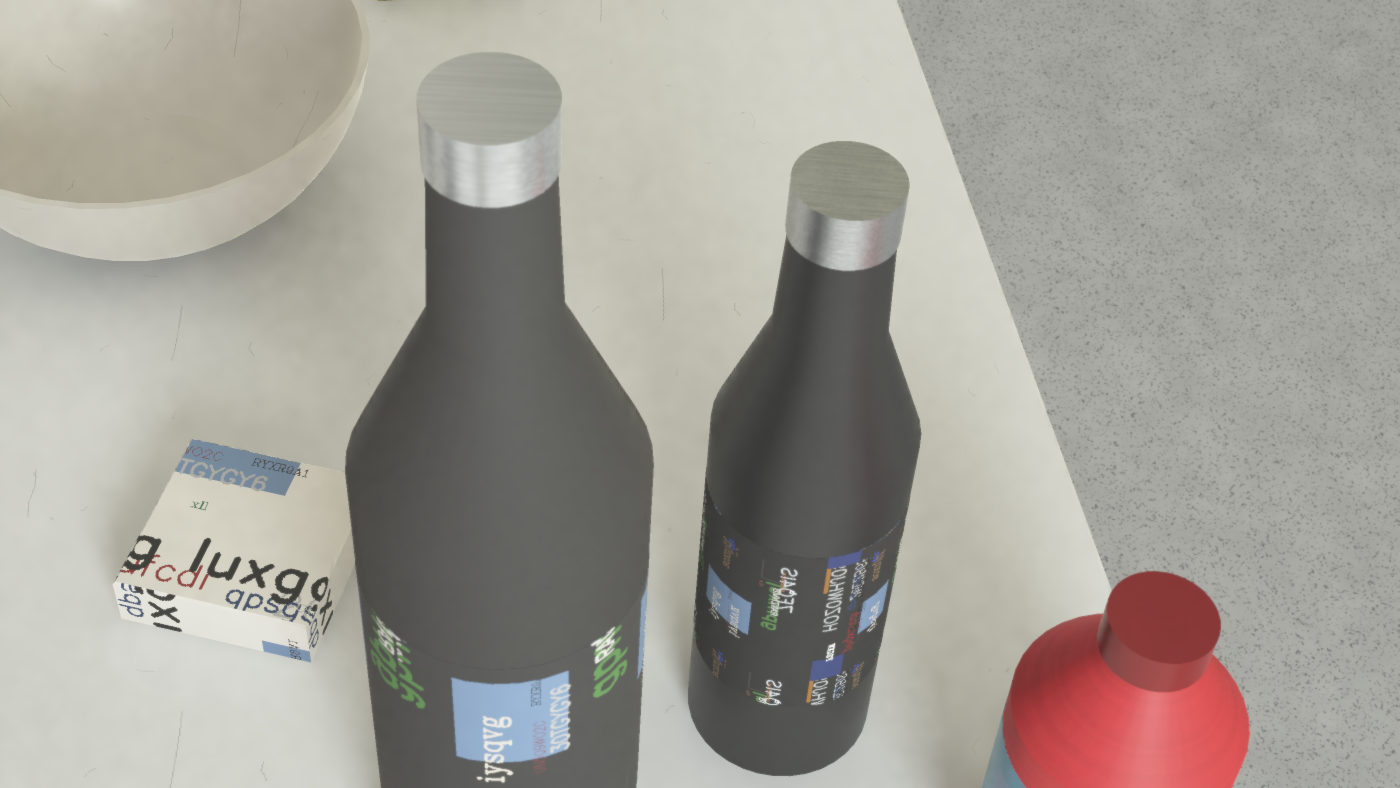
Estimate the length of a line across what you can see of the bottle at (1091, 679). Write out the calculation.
Actual size ≈ 6.0 cm
Opposite edges: (1012, 679), (1233, 679)
Apparent size = 1233 - 1012 = 221 px
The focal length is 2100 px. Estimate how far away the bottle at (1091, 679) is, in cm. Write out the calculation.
Depth = focal length · actual size / apparent size = 2100 · 6.0 / 221 = 57.0 cm
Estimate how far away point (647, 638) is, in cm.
71.1
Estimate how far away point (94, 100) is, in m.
0.871
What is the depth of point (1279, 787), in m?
1.783
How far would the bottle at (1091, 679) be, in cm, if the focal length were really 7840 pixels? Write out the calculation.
Depth = focal length · actual size / apparent size = 7840 · 6.0 / 221 = 212.9 cm
